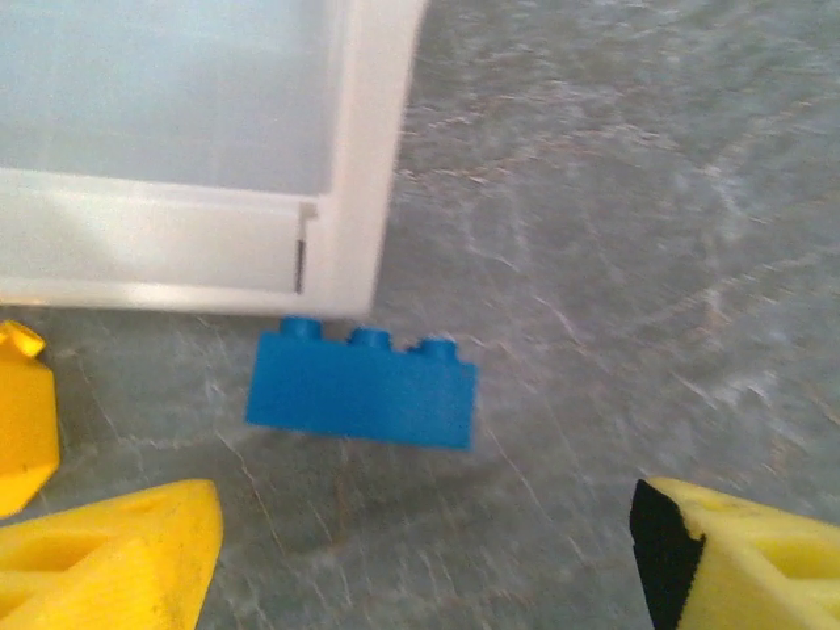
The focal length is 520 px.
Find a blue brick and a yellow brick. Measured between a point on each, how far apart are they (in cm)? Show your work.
Blue brick: at (364, 389), depth ~ 10.9 cm
Yellow brick: at (24, 420), depth ~ 11.1 cm
Difference in the image plane ~ 7.4 cm
Depth difference = 11.1 - 10.9 = 0.2 cm
Distance = sqrt(difference in the image plane**2 + depth difference**2) = sqrt(7.4**2 + 0.2**2) = 7.4 cm
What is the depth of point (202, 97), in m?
0.142
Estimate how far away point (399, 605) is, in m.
0.133
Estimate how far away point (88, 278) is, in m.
0.102
